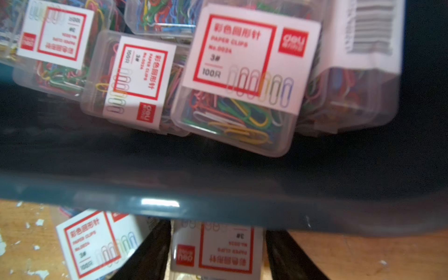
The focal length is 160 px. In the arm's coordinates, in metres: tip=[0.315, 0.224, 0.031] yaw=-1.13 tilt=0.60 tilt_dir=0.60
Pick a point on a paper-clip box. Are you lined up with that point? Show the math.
Paper-clip box: pixel (215, 252)
Going straight down, the gripper lands at: (220, 226)
Error right in the image ≈ -0.002 m
Error up in the image ≈ -0.010 m
Image right, in the arm's axes = (cos(yaw), sin(yaw)) = (cos(-1.13), sin(-1.13)) = (0.427, -0.904)
Image up, in the arm's axes = (-sin(yaw), cos(yaw)) = (0.904, 0.427)
Move = error right × image right + error up × image up = -0.002 × (0.427, -0.904) + (-0.010) × (0.904, 0.427) = (-0.010, -0.002) m
New position = tip + move = (0.315, 0.224) + (-0.010, -0.002) = (0.305, 0.222) m
Distance to move = √((-0.010)² + (-0.002)²) = 0.010 m
Lined up (within 0.02 m)? 0.010 < 0.02, so yes
